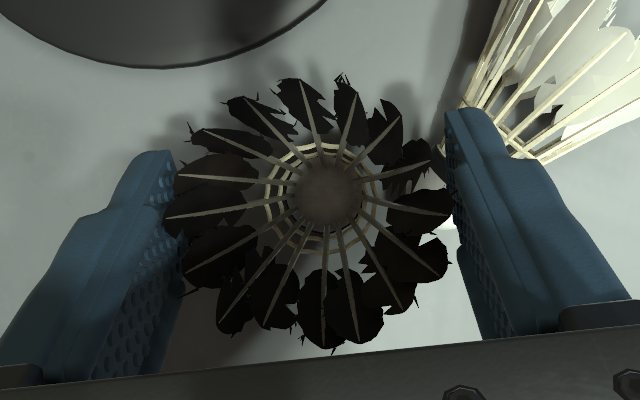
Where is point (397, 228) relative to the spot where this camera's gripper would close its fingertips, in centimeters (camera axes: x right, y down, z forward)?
(2.2, 1.4, -0.6)

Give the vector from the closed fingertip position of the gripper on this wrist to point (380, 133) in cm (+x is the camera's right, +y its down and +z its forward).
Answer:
(1.8, -1.0, -0.9)

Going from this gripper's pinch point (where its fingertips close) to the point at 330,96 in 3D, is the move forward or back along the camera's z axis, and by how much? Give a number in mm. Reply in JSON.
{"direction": "forward", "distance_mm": 63}

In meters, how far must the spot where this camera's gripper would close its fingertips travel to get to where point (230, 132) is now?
0.028

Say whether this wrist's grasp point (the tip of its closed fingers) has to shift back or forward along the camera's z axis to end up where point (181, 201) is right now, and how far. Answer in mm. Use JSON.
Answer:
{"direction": "back", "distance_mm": 18}

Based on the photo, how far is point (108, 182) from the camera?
226 mm

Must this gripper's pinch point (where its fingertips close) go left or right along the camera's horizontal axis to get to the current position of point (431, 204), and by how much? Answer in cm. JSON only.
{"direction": "right", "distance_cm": 3.0}

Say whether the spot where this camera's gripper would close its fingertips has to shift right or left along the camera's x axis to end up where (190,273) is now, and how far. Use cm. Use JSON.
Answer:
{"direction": "left", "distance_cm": 2.9}

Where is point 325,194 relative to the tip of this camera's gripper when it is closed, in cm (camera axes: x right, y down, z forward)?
(0.4, 0.5, 4.1)

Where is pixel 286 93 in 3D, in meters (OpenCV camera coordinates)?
(-0.008, -0.026, 0.137)

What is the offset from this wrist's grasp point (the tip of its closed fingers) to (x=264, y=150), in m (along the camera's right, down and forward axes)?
(-0.013, -0.007, 0.003)

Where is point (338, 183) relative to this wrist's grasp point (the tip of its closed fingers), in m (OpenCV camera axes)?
(0.008, 0.001, 0.041)

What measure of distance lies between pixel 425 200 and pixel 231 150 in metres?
0.053

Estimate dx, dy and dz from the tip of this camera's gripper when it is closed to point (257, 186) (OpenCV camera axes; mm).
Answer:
(-23, 2, 68)

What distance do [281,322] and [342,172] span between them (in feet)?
0.219

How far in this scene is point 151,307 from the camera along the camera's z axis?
0.122m

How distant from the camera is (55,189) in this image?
228 mm

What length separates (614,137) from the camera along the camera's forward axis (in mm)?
210

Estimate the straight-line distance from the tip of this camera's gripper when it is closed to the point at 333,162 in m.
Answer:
0.041

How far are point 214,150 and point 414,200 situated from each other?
54mm
